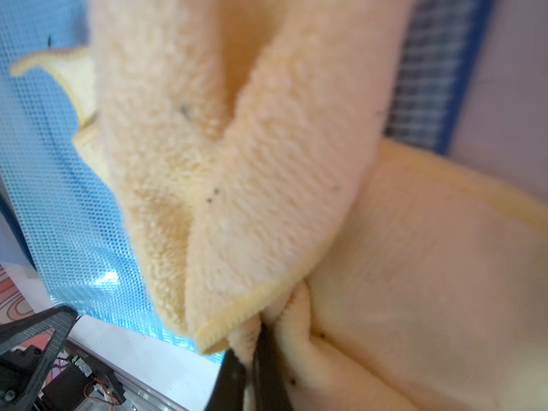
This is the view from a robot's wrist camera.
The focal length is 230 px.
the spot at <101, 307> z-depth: 17 centimeters
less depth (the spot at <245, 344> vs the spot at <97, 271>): The spot at <245, 344>
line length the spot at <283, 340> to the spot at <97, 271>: 15 centimeters
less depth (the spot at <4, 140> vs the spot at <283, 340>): The spot at <283, 340>
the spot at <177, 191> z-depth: 6 centimeters
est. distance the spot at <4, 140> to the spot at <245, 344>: 18 centimeters
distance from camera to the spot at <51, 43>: 10 centimeters
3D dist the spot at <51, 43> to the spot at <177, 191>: 10 centimeters
